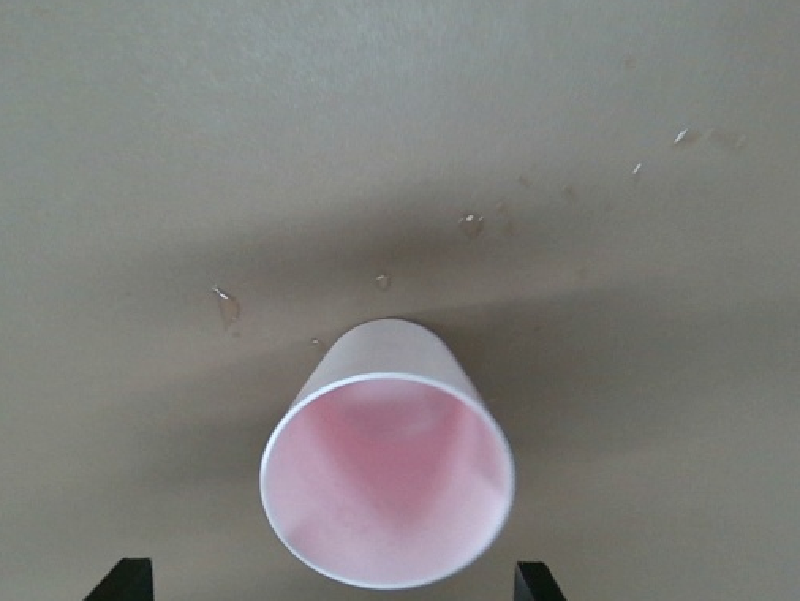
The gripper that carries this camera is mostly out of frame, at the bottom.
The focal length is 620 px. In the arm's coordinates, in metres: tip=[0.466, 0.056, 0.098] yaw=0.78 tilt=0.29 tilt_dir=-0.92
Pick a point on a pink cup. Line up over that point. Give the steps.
Pink cup: pixel (375, 416)
Spot straight below the gripper: (358, 400)
Gap right in the image ≈ 0.006 m
Gap up in the image ≈ -0.008 m
Image right, in the arm's axes = (cos(yaw), sin(yaw)) = (cos(0.78), sin(0.78)) = (0.711, 0.703)
Image up, in the arm's axes = (-sin(yaw), cos(yaw)) = (-0.703, 0.711)
Move = gap right * image right + gap up * image up = 0.006 * (0.711, 0.703) + (-0.008) * (-0.703, 0.711) = (0.010, -0.001) m
Goal = tip + move = (0.466, 0.056) + (0.010, -0.001) = (0.476, 0.055) m
Distance to move = sqrt(0.010^2 + (-0.001)^2) = 0.010 m
Lined up to begin with (within 0.02 m)? 0.010 < 0.02, so yes
